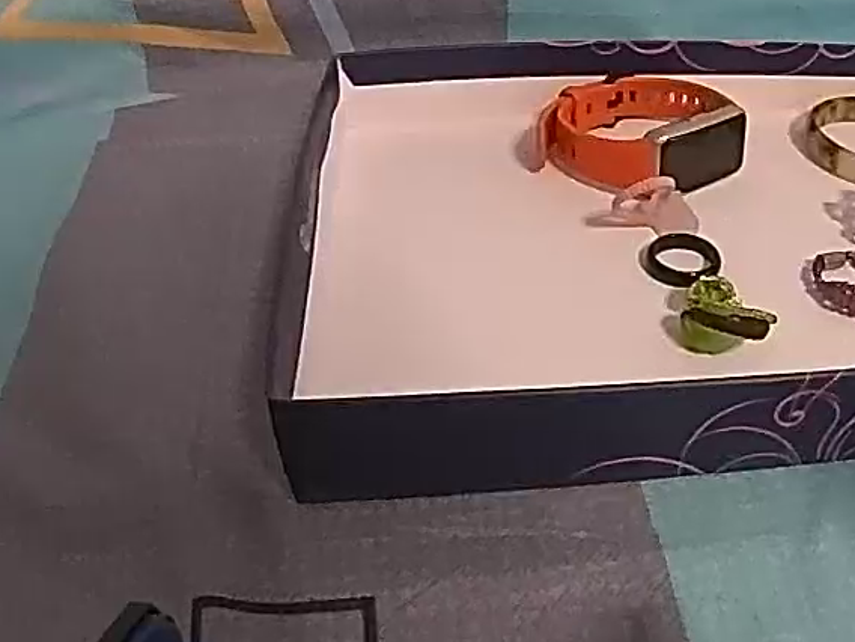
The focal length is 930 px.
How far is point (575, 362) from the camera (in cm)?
24.0
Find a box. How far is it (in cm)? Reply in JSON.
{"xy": [459, 333], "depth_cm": 24.6}
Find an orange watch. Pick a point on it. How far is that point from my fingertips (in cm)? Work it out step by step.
Where the fingertips would meet: pixel (551, 586), depth ≈ 13.1 cm
Orange watch: pixel (702, 136), depth ≈ 29.3 cm
Ahead = object depth - fingertip depth = 29.3 - 13.1 = 16.2 cm
Right of the fingertips ≈ 4.8 cm
Down from the fingertips ≈ -10.2 cm
Total distance = sqrt(ahead^2 + right^2 + down^2) = sqrt(16.2^2 + 4.8^2 + (-10.2)^2) = 19.7 cm
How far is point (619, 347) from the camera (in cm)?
24.5
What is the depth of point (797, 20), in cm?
41.2
